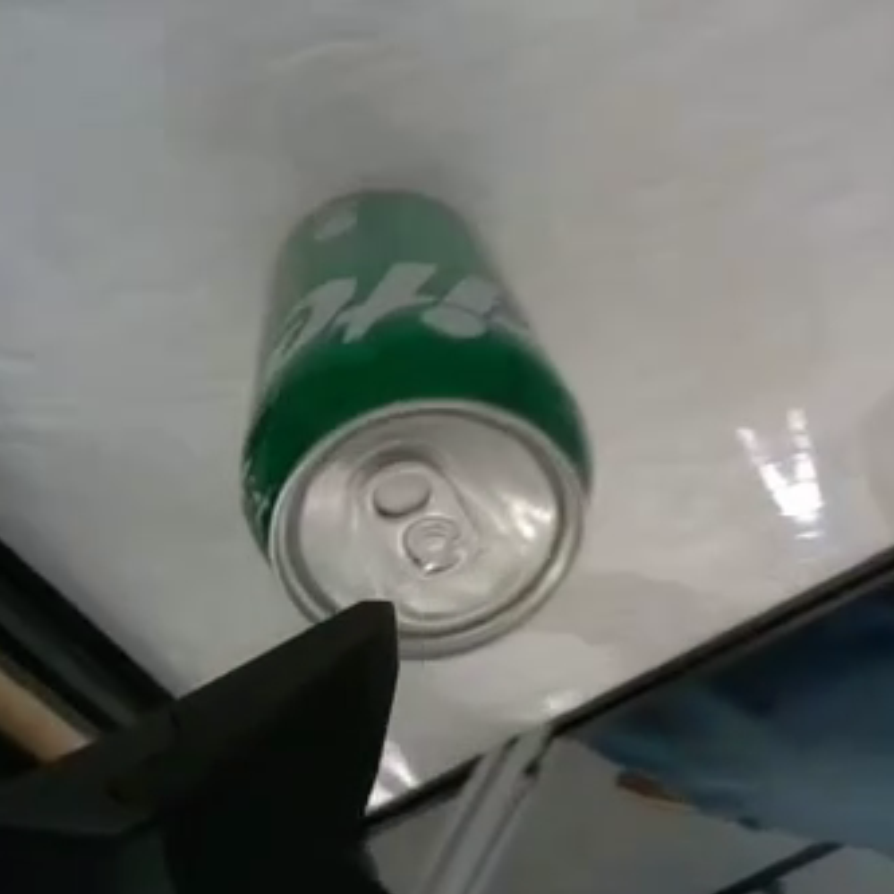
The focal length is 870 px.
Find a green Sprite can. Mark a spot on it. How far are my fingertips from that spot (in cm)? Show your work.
Where the fingertips would meet: at (639, 644), depth ~ 11.0 cm
Green Sprite can: at (417, 465), depth ~ 15.4 cm
Forward = object depth - fingertip depth = 15.4 - 11.0 = 4.4 cm
Right of the fingertips ~ -3.5 cm
Down from the fingertips ~ -2.4 cm
Total distance = sqrt(forward**2 + right**2 + down**2) = sqrt(4.4**2 + (-3.5)**2 + (-2.4)**2) = 6.1 cm
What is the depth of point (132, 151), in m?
0.217
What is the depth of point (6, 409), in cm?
24.5
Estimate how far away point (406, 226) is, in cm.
21.7
